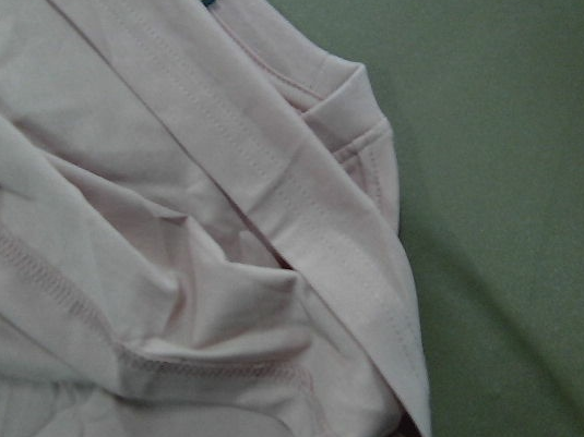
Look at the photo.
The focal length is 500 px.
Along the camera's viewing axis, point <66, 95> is 17.1 cm out.
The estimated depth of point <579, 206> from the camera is 16.7 cm.
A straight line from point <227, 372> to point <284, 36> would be 11.2 cm long.
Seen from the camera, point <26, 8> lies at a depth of 17.3 cm.
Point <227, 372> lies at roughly 15.9 cm from the camera.
